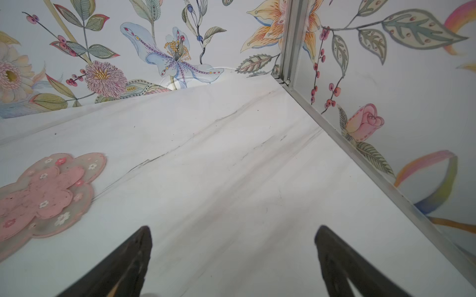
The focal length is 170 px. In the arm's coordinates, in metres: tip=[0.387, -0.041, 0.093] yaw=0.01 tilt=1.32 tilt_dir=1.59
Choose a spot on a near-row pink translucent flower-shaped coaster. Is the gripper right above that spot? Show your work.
Near-row pink translucent flower-shaped coaster: pixel (45, 202)
Spot straight below the gripper: (235, 275)
Error right in the picture ~ -0.241 m
Error up in the picture ~ 0.075 m
Picture right, in the arm's axes = (cos(yaw), sin(yaw)) = (cos(0.01), sin(0.01)) = (1.000, 0.010)
Picture up, in the arm's axes = (-sin(yaw), cos(yaw)) = (-0.010, 1.000)
Move = error right * picture right + error up * picture up = -0.241 * (1.000, 0.010) + 0.075 * (-0.010, 1.000) = (-0.242, 0.073) m
Target = tip + move = (0.387, -0.041) + (-0.242, 0.073) = (0.145, 0.032) m
Length of the move = sqrt((-0.242)**2 + 0.073**2) = 0.253 m
Lined up (within 0.02 m)? 0.253 >= 0.02, so no
